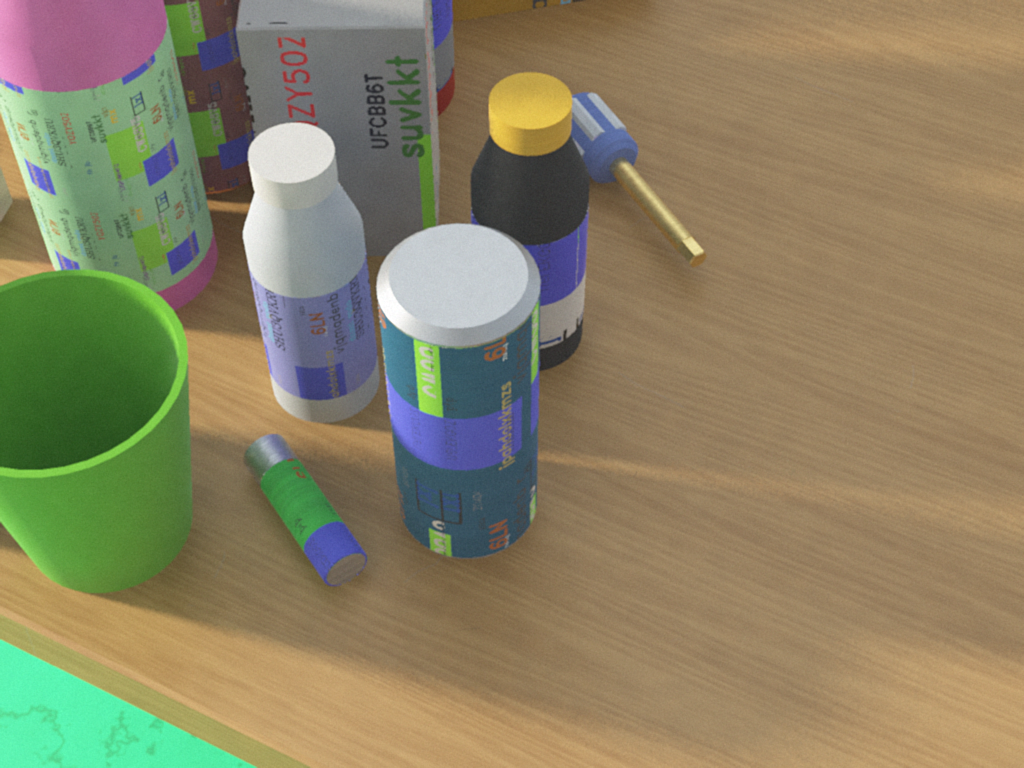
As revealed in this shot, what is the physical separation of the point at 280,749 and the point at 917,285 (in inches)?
13.15

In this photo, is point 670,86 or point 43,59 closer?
point 43,59

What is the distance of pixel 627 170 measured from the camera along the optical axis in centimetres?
70.7

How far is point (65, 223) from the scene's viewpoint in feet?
2.080

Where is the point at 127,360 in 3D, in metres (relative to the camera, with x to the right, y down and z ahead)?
(-0.142, -0.009, 0.591)

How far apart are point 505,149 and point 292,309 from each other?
98 millimetres

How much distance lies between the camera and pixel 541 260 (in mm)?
607

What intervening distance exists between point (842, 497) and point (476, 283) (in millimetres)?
194

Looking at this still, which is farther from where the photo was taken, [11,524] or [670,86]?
[670,86]

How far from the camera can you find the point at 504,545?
59.9 centimetres

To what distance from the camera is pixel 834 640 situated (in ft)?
1.910

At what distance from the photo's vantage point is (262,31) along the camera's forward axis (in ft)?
1.969

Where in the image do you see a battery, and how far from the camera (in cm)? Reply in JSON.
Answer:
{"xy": [305, 510], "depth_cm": 59.6}

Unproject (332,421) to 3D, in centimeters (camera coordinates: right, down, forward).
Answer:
(-7.2, 1.5, 64.4)

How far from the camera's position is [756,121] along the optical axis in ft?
2.469

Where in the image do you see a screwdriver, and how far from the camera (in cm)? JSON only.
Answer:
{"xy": [617, 164], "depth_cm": 71.0}

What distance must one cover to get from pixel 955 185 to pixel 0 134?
0.443 metres

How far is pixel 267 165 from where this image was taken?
55.2 cm

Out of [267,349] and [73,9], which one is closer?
[73,9]
